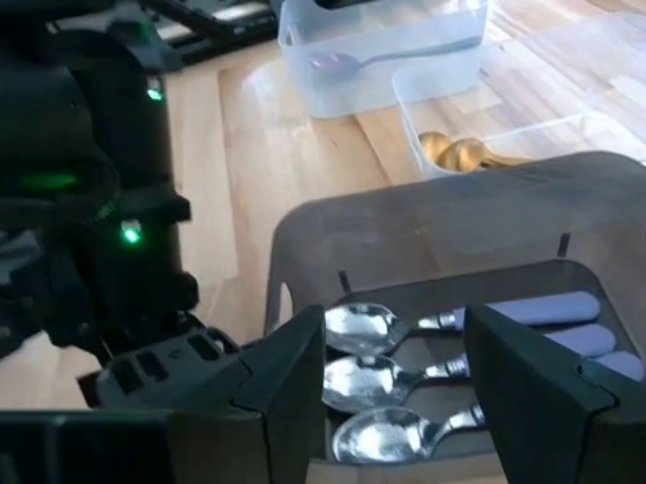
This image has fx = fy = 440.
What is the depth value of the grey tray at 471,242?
26.1 cm or so.
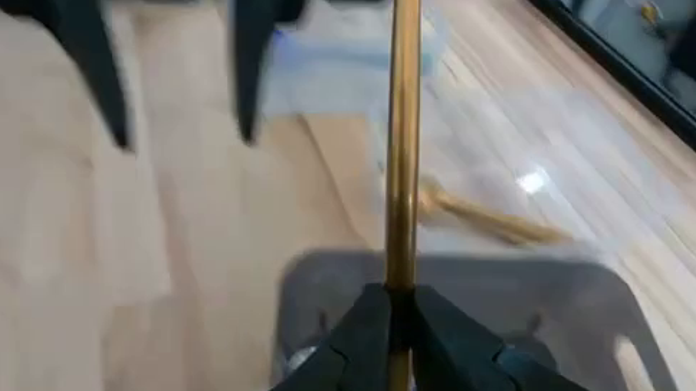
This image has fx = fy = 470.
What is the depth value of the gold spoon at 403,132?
10.2 cm or so.
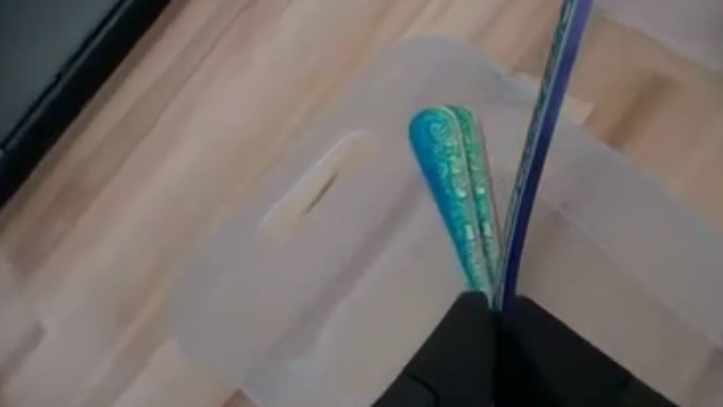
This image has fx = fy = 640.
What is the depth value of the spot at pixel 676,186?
23.1 cm or so.
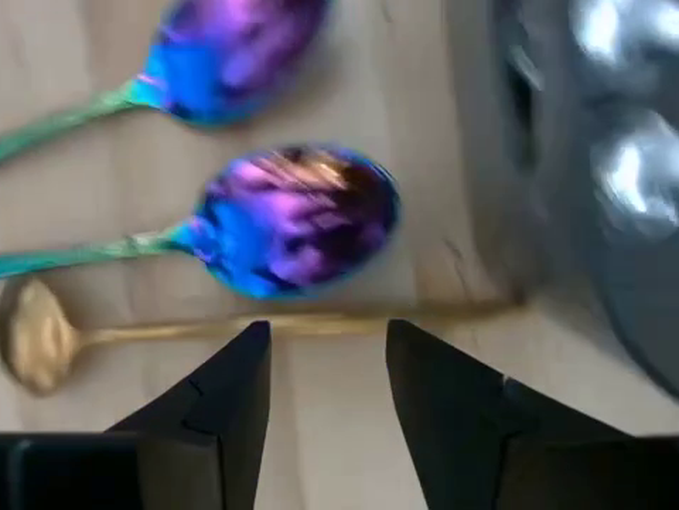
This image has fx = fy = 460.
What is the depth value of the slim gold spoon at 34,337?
13.4 cm or so.
